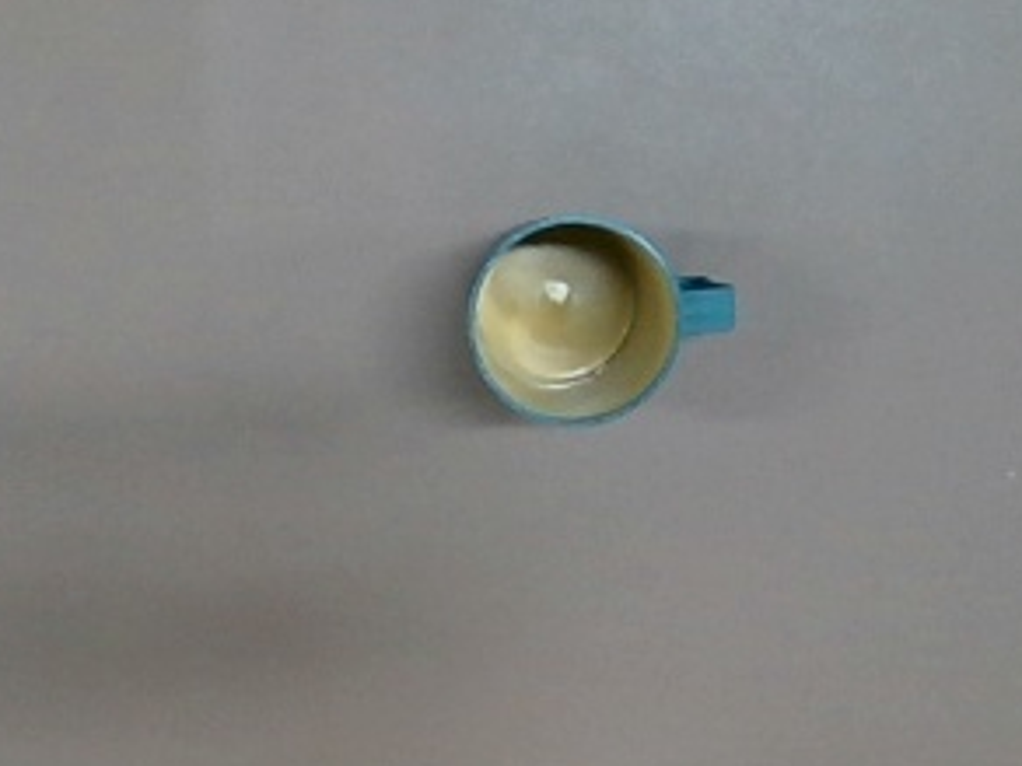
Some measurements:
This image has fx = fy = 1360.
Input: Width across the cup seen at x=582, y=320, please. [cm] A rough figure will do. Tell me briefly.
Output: The real-world width of the cup seen at x=582, y=320 is close to 9 cm.
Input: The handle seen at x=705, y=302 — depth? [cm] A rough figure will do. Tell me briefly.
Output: The handle seen at x=705, y=302 lies at roughly 59 cm from the camera.
